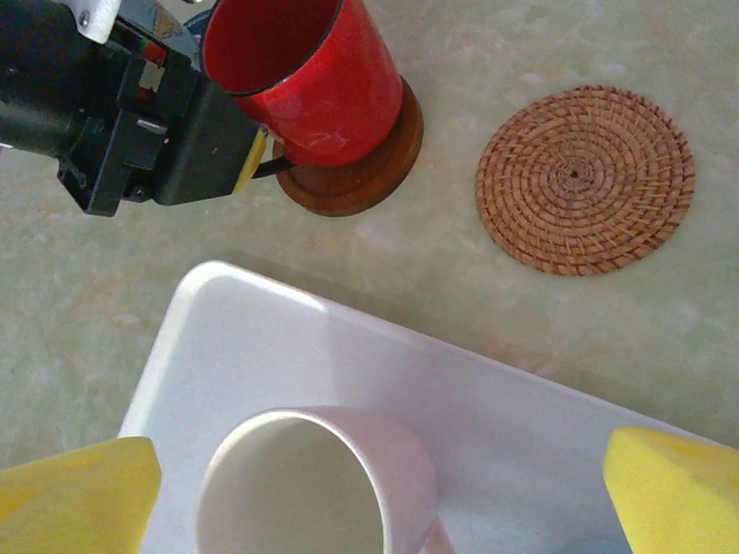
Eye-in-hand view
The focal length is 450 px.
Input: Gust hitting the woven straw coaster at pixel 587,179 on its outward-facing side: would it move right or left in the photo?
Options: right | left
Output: left
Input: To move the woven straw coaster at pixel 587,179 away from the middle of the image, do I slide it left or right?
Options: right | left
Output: right
